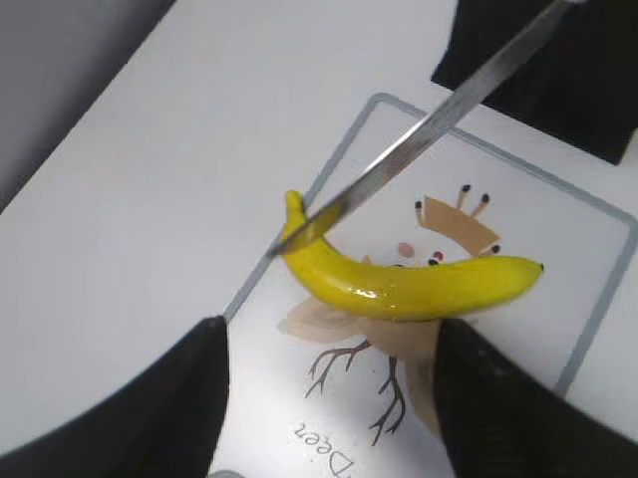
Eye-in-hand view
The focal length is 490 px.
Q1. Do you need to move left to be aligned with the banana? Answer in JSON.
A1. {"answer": false}

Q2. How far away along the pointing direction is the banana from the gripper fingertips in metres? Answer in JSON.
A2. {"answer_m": 0.178}

